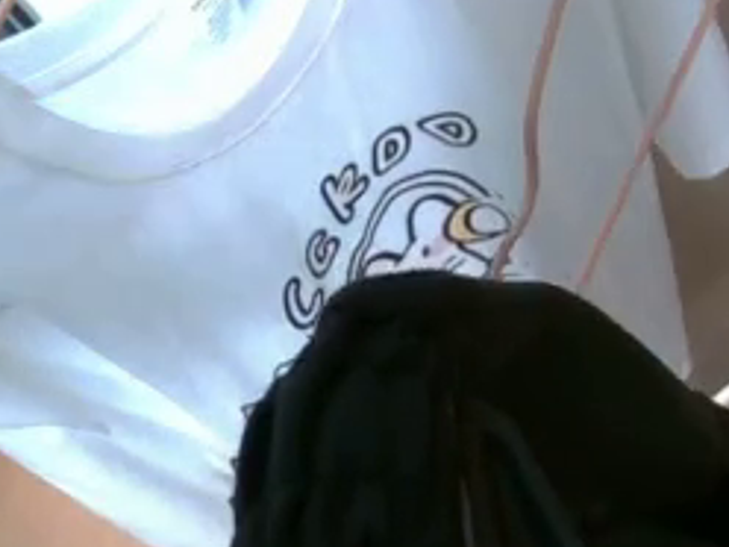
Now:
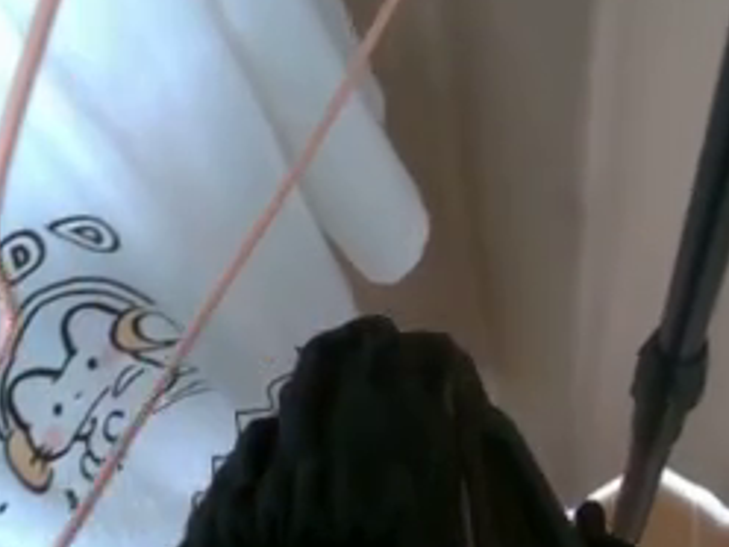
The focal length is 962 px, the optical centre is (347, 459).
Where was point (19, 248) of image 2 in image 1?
[391, 142]
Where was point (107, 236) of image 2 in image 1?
[466, 131]
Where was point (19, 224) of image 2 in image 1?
[396, 121]
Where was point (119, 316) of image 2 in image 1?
[455, 207]
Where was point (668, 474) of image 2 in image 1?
out of view
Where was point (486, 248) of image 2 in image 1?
out of view
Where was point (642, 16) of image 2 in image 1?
out of view
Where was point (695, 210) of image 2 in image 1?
out of view
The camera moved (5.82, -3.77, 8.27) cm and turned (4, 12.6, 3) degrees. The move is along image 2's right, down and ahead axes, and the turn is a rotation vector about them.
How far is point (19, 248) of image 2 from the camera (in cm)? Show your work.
Same point in image 1: (391, 142)
Lens distortion: small
Corrected for the turn = (391, 142) rotated by (-4, -12.6, -3) degrees = (164, 214)
Parallax in x = 164 - 19 = 145 px
Pixels from centre = 164 - 347 = -183 px
Depth = (focal length * move right - pixels from centre * move ahead) / parallax = (962 * 5.82 - (-183) * 8.27) / 145 = (5598.84 - (-1513.41)) / 145 = 7112.25 / 145 = 49.0 cm
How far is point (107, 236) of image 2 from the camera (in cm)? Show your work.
Same point in image 1: (466, 131)
Lens distortion: small
Corrected for the turn = (466, 131) rotated by (-4, -12.6, -3) degrees = (238, 205)
Parallax in x = 238 - 107 = 131 px
Pixels from centre = 238 - 347 = -109 px
Depth = (focal length * move right - pixels from centre * move ahead) / parallax = (962 * 5.82 - (-109) * 8.27) / 131 = (5598.84 - (-901.43)) / 131 = 6500.27 / 131 = 49.6 cm
